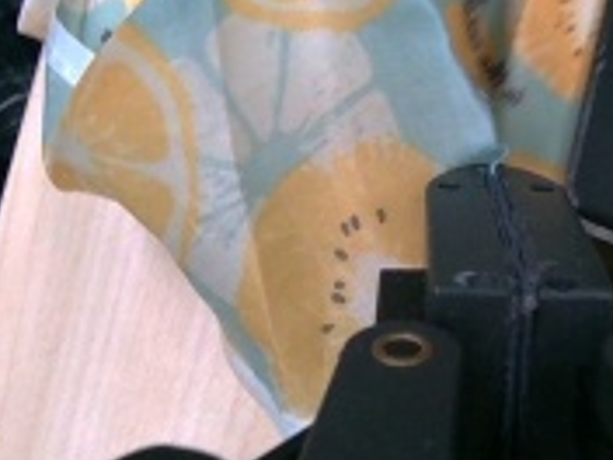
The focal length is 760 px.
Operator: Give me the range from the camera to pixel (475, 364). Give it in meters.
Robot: 0.078 m
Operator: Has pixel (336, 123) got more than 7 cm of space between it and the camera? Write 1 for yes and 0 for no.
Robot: 1
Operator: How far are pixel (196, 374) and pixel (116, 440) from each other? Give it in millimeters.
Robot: 20 mm
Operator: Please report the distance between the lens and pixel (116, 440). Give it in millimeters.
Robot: 159 mm
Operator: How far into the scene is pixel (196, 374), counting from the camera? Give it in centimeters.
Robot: 15.9 cm
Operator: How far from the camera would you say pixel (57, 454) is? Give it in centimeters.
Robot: 16.1 cm
